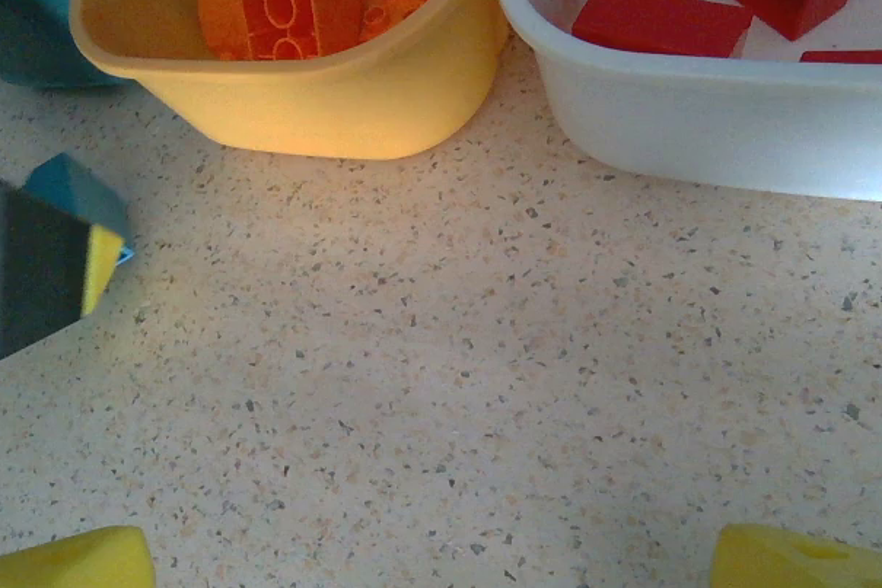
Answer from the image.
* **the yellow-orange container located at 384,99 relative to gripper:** Left by 13 millimetres, then up by 61 millimetres, then forward by 127 millimetres.
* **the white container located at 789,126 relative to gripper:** Right by 87 millimetres, then up by 59 millimetres, then forward by 77 millimetres.
